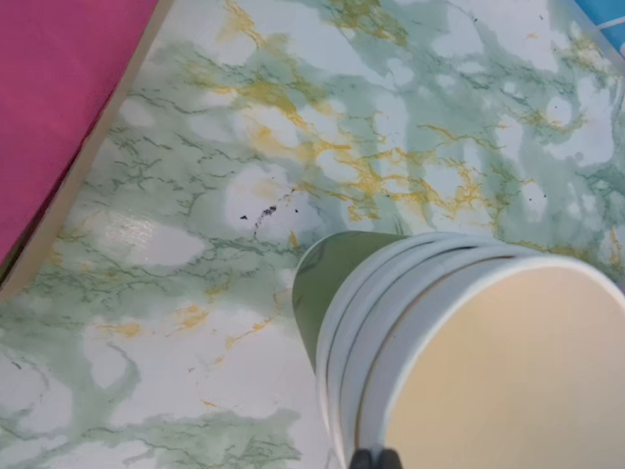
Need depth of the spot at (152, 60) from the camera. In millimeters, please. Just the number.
240

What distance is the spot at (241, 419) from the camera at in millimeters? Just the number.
267

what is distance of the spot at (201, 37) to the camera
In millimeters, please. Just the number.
246

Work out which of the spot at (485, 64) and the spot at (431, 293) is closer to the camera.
spot at (431, 293)

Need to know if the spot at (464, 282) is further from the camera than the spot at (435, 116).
no

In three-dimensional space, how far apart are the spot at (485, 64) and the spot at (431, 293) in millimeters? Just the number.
260

